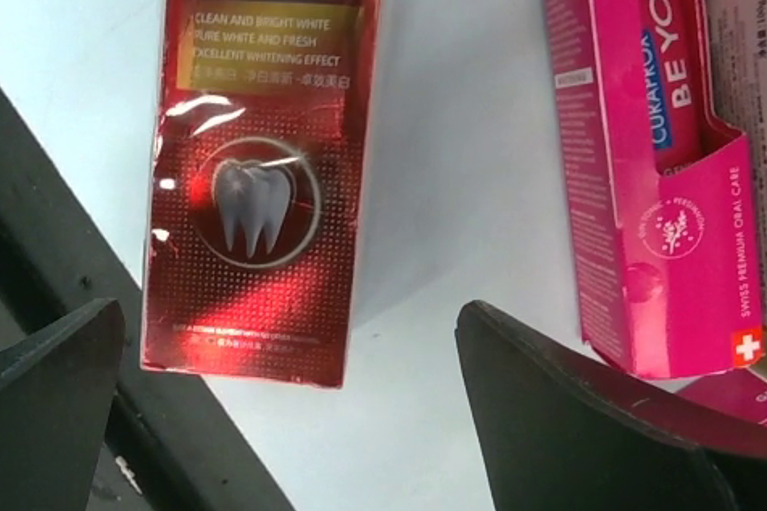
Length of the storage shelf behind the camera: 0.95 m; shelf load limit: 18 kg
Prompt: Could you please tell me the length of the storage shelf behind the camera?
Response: 0.95 m

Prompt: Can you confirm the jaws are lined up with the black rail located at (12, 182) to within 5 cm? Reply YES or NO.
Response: NO

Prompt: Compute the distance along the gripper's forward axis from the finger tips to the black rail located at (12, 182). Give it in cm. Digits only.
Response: 7.4

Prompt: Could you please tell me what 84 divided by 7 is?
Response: 12

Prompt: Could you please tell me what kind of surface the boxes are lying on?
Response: A smooth, pale surface

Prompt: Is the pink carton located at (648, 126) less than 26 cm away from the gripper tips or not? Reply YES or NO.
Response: YES

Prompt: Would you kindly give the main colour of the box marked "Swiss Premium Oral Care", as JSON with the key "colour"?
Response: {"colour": "pink"}

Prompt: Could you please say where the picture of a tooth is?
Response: The tooth picture is on the front of the shiny box at the left.

